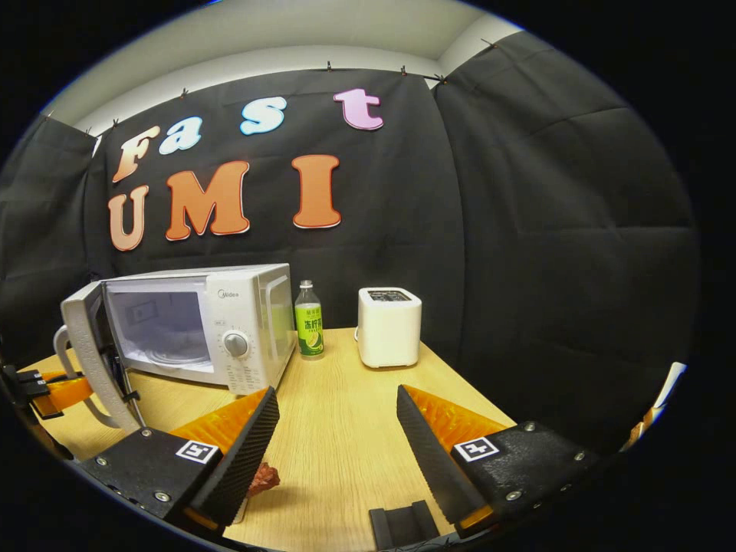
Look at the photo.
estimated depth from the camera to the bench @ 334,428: 298 mm.
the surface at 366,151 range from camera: 783 mm.
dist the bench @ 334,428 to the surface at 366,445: 63 mm.
